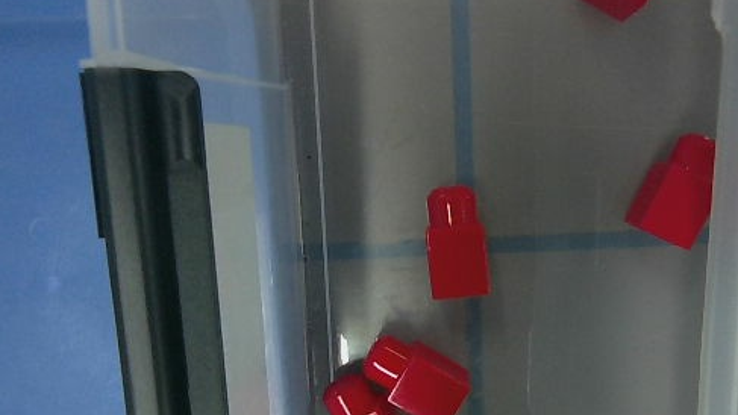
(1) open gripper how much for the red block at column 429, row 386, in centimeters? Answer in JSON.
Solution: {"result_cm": 3.8}
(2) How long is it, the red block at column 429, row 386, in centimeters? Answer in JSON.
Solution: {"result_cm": 5.8}
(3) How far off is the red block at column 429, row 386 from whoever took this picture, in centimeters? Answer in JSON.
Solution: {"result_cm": 38.3}
